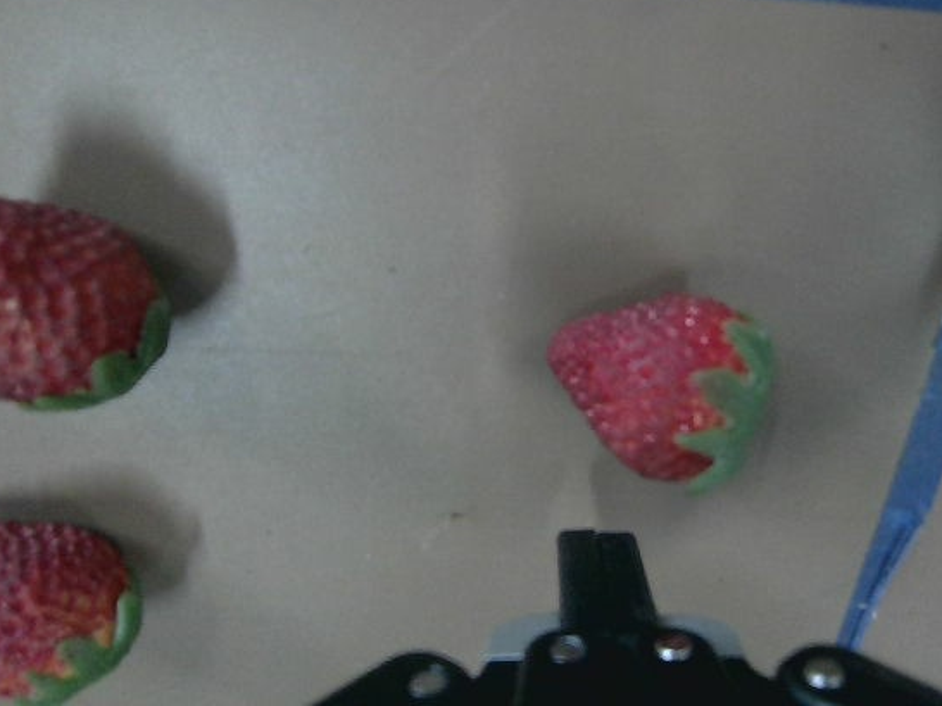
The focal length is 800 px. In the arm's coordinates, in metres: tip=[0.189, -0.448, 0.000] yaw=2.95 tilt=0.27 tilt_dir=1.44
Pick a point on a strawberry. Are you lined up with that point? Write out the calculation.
Strawberry: at (665, 373)
Going straight down, the gripper lands at: (593, 555)
Gap right in the image ~ 0.009 m
Gap up in the image ~ 0.053 m
Image right, in the arm's axes = (cos(yaw), sin(yaw)) = (cos(2.95), sin(2.95)) = (-0.982, 0.190)
Image up, in the arm's axes = (-sin(yaw), cos(yaw)) = (-0.190, -0.982)
Move = gap right * image right + gap up * image up = 0.009 * (-0.982, 0.190) + 0.053 * (-0.190, -0.982) = (-0.019, -0.050) m
Goal = tip + move = (0.189, -0.448) + (-0.019, -0.050) = (0.170, -0.498) m
Length of the move = sqrt((-0.019)**2 + (-0.050)**2) = 0.053 m
Lined up (within 0.02 m)? 0.053 >= 0.02, so no
